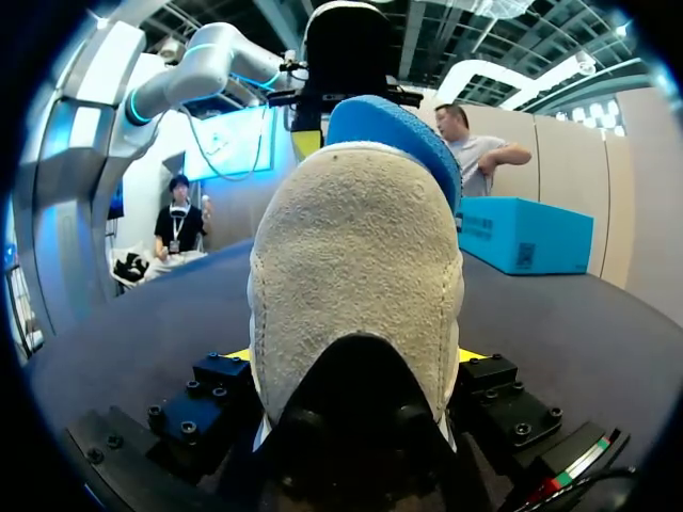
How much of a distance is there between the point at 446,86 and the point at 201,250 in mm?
4034

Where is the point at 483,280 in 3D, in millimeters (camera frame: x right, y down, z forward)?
(207, 28, 323)

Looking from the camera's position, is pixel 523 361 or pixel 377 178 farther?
pixel 523 361

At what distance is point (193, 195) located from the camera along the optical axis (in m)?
1.807

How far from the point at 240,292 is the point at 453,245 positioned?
0.881ft

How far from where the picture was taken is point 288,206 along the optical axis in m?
0.063

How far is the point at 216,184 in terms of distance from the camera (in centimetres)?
186.6

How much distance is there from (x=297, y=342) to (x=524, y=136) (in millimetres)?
2290

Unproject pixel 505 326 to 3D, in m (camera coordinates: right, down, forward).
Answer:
(0.151, 0.065, 0.185)

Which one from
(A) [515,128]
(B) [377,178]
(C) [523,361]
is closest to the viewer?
(B) [377,178]

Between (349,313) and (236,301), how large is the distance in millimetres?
230

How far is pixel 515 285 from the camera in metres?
0.293

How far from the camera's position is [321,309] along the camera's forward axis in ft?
0.193

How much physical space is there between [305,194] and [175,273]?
1.343 ft

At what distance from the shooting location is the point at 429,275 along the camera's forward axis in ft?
0.203

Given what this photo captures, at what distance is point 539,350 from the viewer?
5.43 inches

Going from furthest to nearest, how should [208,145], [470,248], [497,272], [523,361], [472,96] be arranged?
[472,96]
[208,145]
[470,248]
[497,272]
[523,361]

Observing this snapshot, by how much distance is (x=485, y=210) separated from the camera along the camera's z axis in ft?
1.395

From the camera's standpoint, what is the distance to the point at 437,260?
0.207ft

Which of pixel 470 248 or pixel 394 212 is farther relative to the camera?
pixel 470 248

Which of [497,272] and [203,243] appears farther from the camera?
[203,243]

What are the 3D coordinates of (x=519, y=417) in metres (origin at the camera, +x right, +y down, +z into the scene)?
(0.048, 0.046, 0.041)

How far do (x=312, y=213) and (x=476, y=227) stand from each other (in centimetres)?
50.8
